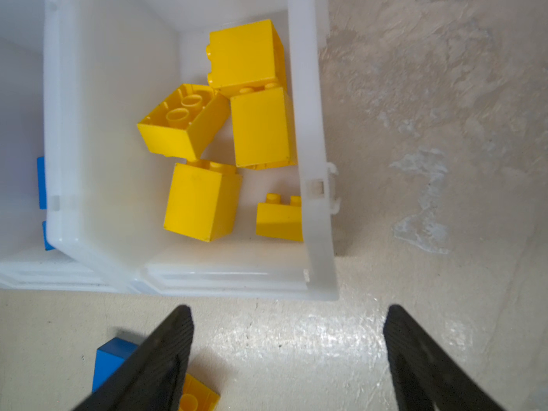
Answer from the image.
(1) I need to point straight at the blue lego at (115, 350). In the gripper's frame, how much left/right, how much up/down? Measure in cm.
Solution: left by 12.8, down by 10.9
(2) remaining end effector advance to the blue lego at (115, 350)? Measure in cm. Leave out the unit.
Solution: 5.8
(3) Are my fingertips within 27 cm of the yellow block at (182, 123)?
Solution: Yep
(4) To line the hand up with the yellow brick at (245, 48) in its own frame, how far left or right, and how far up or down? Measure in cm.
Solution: left by 2.3, up by 8.0
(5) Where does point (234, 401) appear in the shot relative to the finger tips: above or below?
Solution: Below
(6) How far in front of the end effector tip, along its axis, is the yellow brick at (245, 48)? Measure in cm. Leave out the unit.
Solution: 10.3
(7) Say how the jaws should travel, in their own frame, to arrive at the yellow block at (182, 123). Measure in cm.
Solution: left by 6.0, up by 4.4, forward by 8.7
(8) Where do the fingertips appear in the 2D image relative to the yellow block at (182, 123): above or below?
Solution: Below
